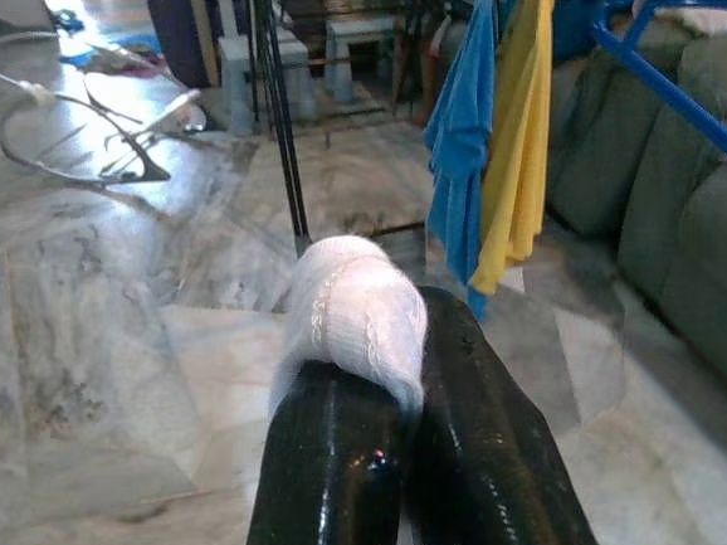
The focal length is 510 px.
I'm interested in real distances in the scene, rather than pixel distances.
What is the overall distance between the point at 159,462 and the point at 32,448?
247 millimetres

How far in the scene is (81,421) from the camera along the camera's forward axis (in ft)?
3.199

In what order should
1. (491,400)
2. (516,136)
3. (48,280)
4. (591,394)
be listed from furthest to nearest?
(48,280)
(591,394)
(516,136)
(491,400)

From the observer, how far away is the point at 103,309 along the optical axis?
120.4 cm

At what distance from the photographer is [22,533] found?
0.829 meters

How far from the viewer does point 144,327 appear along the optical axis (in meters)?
1.160

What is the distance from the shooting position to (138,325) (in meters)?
1.167

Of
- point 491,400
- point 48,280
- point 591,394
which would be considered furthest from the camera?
point 48,280

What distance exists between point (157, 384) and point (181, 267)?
375 millimetres

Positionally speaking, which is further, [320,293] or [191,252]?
[191,252]

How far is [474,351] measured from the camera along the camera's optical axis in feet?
0.224

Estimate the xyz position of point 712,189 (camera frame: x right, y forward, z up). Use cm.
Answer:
(62.0, 91.2, 14.7)

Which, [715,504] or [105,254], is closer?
[715,504]

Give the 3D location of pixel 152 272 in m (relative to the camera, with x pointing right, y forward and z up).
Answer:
(-0.544, 1.304, 0.000)

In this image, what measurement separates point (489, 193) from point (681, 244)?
45.0 cm

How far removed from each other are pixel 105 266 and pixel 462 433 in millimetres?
1442

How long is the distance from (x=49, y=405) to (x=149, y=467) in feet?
0.889

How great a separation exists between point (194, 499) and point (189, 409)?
183 millimetres

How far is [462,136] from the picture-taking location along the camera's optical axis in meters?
0.813

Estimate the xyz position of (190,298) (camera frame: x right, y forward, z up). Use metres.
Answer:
(-0.422, 1.233, -0.065)

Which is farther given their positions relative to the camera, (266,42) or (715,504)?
(266,42)

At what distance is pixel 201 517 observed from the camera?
84.8 cm

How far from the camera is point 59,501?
863 mm
